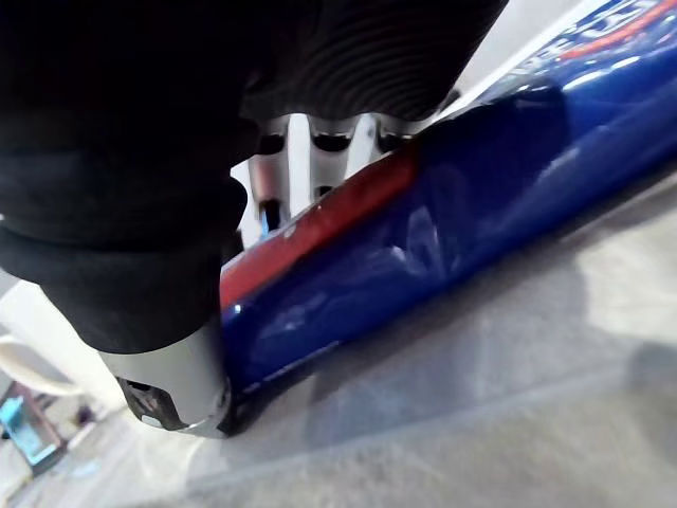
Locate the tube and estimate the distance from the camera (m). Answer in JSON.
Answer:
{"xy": [403, 242], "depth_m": 0.085}

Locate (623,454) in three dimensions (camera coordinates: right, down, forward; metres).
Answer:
(0.047, 0.031, 0.050)

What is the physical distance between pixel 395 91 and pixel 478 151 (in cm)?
2.6

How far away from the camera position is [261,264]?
0.099 m

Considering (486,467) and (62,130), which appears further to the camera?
(486,467)

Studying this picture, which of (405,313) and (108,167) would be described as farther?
(405,313)

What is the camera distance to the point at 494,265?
87mm

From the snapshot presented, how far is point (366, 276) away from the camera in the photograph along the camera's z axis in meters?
0.088

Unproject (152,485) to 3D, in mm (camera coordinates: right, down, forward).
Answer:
(-75, 92, 131)

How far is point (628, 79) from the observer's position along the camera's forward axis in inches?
2.69

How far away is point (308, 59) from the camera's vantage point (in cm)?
6.0

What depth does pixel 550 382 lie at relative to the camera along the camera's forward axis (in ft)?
0.213

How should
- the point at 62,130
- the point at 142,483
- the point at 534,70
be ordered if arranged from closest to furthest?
the point at 62,130
the point at 534,70
the point at 142,483

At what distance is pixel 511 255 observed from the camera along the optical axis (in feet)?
0.282

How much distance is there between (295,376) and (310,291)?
0.038 meters

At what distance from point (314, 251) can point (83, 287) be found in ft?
0.175

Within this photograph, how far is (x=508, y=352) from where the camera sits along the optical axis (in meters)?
0.073

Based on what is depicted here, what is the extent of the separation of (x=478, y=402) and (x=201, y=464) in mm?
106
